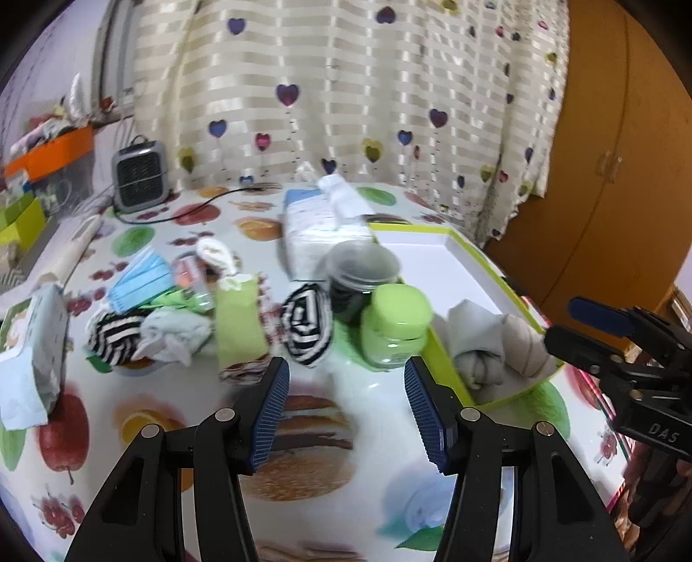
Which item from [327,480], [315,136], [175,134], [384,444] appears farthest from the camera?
[315,136]

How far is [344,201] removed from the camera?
28.8 centimetres

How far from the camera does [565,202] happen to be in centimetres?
68.8

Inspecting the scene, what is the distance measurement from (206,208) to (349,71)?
484 mm

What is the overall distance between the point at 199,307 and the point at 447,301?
0.268m

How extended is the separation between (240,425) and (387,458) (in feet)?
0.451

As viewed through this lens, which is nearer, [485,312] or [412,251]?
[485,312]

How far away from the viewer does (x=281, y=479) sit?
0.144m

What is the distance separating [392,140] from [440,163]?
227mm

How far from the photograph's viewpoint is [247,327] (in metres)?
0.196

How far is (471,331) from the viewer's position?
0.683 feet

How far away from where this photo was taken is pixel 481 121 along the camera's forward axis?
2.198ft

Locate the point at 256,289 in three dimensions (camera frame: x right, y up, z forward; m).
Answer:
(-0.081, 0.004, 0.234)

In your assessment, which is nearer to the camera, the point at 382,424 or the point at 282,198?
the point at 382,424

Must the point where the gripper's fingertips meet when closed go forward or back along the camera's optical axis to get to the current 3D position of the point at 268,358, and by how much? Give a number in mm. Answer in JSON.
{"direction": "forward", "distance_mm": 48}

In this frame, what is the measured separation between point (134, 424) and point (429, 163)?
929 millimetres

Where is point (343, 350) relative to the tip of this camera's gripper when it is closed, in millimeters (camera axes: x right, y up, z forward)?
(-2, -17, 106)

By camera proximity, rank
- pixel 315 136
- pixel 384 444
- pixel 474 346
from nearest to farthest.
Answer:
pixel 384 444
pixel 474 346
pixel 315 136

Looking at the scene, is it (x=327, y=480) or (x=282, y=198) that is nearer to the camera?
(x=327, y=480)

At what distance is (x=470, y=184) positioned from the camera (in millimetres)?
838

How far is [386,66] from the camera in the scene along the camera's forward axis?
49.6 cm

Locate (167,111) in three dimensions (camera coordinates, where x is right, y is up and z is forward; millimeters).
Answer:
(-403, 413, 393)

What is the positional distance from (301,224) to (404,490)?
10.33 inches

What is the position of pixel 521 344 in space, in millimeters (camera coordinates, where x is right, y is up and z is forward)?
(170, -49, 213)

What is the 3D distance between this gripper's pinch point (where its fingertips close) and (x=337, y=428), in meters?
0.082

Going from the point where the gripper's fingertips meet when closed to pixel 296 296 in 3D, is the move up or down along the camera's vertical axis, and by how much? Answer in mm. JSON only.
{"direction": "up", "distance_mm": 32}

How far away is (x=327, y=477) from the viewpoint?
0.491 ft
